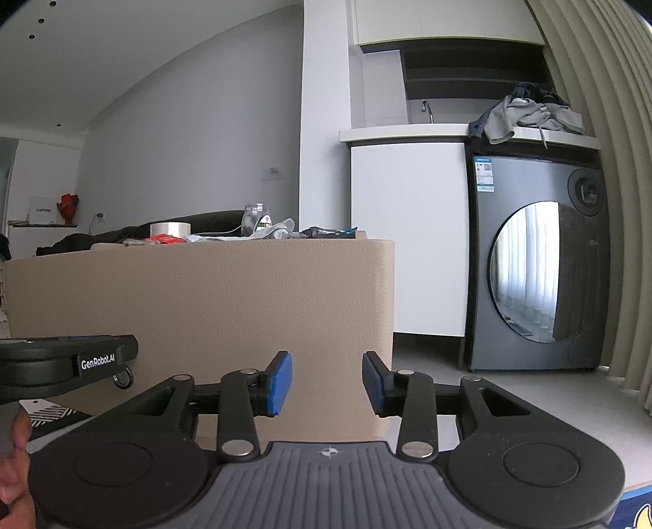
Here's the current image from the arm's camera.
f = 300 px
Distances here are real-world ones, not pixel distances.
Measured point to point, the spot at column 120, row 121 and the spot at column 293, row 92 are 7.5 ft apart.
The spot at column 385, row 333 and the spot at column 349, row 62 are 4.9 ft apart.
The depth of the spot at column 120, row 121 is 7.9 ft.
Out of the spot at column 385, row 333 and the spot at column 293, row 92, the one further from the camera is the spot at column 293, row 92.
The estimated depth of the spot at column 442, row 99 from the camera is 4.7 ft.
The range from the camera to the spot at column 270, row 180 is 6.1 ft.
From where the picture was taken, the spot at column 349, row 62 is about 3.8 ft away.
The spot at column 342, row 374 is at a depth of 0.6 ft.
